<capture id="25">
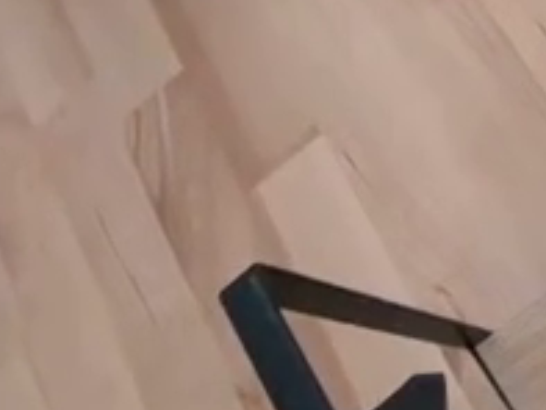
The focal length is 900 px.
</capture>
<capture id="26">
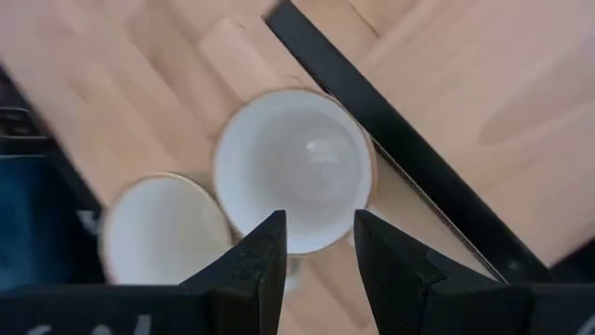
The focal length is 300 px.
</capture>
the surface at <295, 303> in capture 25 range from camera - 20.4 cm
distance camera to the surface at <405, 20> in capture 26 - 21.5 cm
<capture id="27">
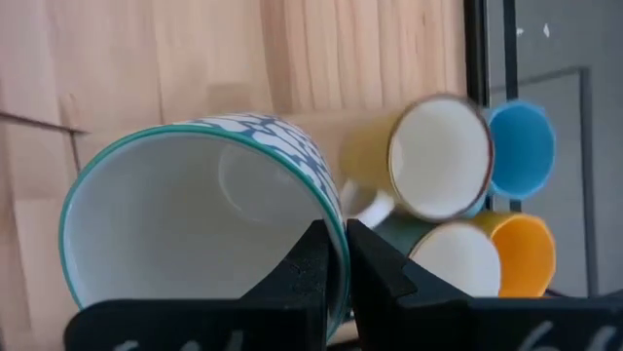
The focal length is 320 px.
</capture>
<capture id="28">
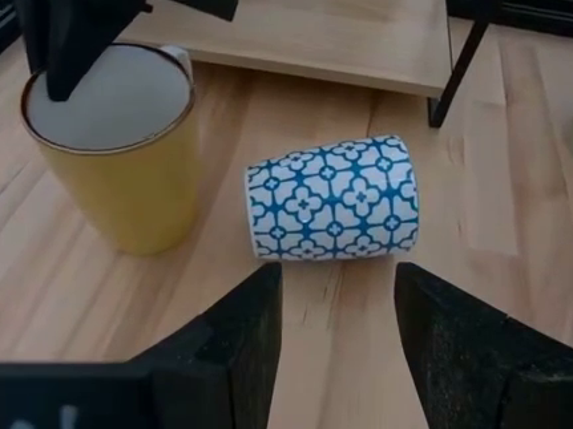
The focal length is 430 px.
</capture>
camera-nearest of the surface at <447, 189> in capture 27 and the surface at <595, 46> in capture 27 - the surface at <447, 189> in capture 27
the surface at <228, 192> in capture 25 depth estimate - 43.3 cm
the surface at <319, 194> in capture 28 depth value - 26.5 cm
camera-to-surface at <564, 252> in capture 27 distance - 162.4 cm
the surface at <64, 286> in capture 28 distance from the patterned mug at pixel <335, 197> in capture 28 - 19.7 cm
